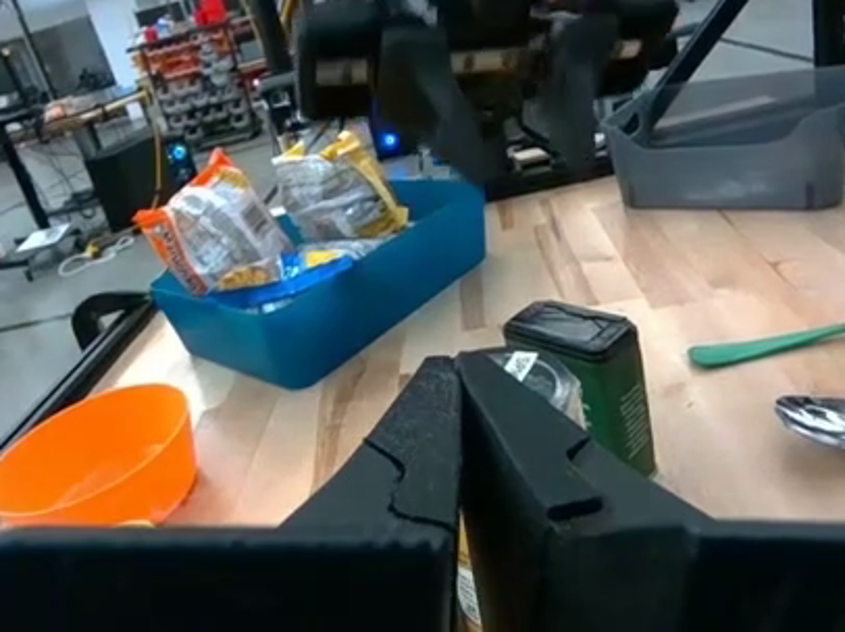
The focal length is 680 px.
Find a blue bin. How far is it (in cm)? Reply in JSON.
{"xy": [288, 344], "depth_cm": 46.6}
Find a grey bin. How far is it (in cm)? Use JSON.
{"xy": [764, 115], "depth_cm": 64.4}
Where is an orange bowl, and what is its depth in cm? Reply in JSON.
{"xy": [88, 472], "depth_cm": 43.3}
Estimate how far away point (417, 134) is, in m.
0.324
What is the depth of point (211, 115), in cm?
495.0
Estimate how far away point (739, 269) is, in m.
0.473
